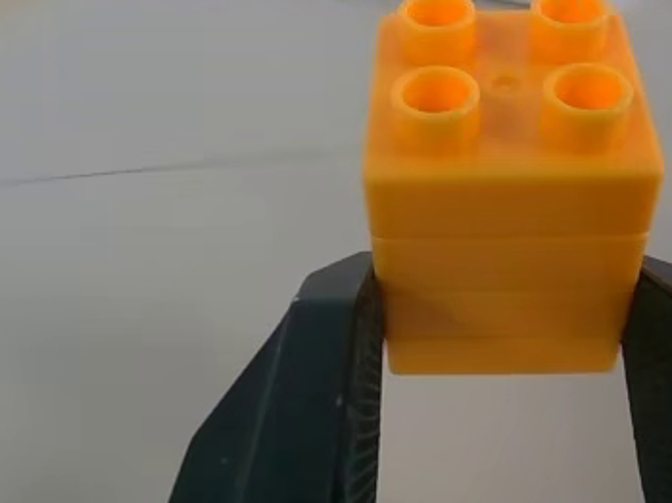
[INFO] the orange cube at <513, 179> grasp width: 3.1 centimeters
[INFO] the orange cube at <513, 179> depth (from camera): 7.9 centimeters
[INFO] the orange cube at <513, 179> length estimate: 4.7 centimeters
